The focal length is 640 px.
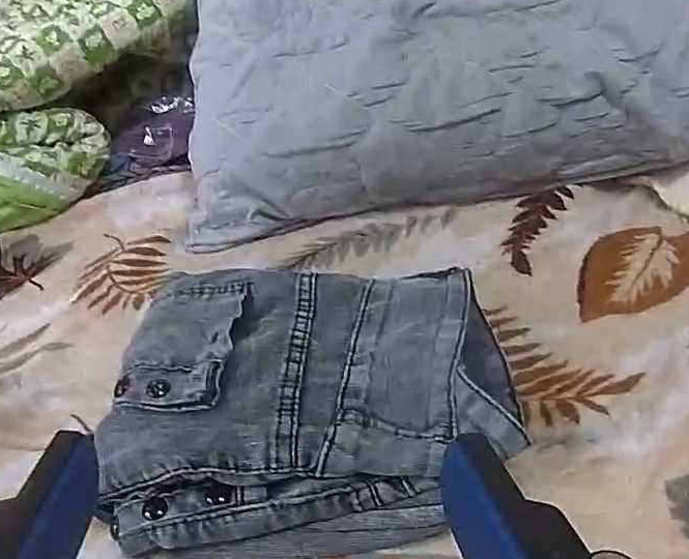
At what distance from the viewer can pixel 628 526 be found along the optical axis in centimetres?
27.4

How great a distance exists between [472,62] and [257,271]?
1.061ft

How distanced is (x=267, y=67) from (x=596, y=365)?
454 millimetres

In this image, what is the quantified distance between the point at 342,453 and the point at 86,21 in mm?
647

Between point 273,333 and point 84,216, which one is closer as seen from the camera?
point 273,333

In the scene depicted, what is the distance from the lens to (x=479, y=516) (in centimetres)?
10.5

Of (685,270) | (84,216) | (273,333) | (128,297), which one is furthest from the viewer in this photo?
(84,216)

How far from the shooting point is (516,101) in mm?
582

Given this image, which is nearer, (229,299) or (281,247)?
(229,299)

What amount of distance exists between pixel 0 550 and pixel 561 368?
36.5 centimetres

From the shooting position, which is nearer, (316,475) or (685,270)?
(316,475)

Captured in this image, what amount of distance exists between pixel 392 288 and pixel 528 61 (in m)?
0.31

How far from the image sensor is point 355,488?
299mm

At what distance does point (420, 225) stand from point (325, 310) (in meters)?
0.23

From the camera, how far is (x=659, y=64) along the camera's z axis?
54.7 cm

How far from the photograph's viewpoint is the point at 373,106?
60.1 cm

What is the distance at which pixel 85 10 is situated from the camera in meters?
0.72

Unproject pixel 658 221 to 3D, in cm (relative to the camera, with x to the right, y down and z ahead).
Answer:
(28.8, -5.2, 53.1)

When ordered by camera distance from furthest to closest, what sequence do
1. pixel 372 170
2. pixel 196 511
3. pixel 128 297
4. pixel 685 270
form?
pixel 372 170 > pixel 128 297 > pixel 685 270 > pixel 196 511

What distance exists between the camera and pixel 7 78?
0.66 meters

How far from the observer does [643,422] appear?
0.33 m

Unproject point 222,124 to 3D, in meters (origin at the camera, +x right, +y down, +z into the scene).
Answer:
(-0.126, -0.162, 0.644)

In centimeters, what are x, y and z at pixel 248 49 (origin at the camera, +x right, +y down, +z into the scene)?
(-10.3, -25.6, 67.0)
